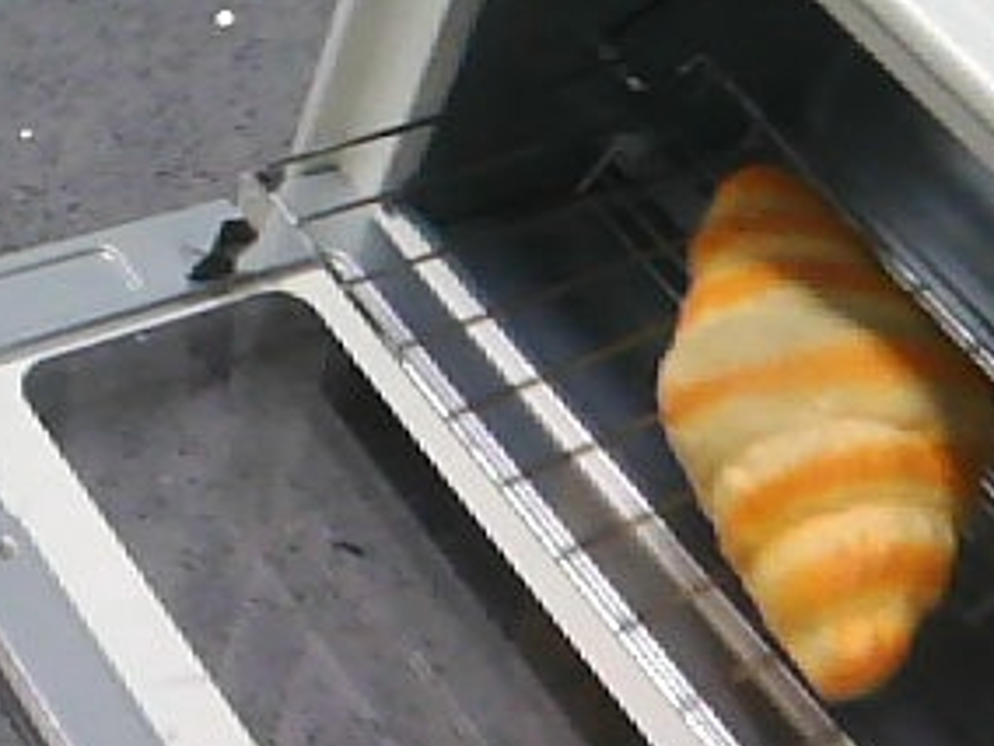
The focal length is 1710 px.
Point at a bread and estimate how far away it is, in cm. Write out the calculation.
Location: (831, 425)
Edges: (690, 260), (944, 590)
Apparent span = sqrt((944 - 690)**2 + (590 - 260)**2) = 416 px
Actual span ~ 10.3 cm
Distance = focal length * actual span / apparent span = 1710 * 10.3 / 416 = 42.3 cm
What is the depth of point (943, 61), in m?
0.331
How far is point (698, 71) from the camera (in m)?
0.516
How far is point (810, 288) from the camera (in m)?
0.402
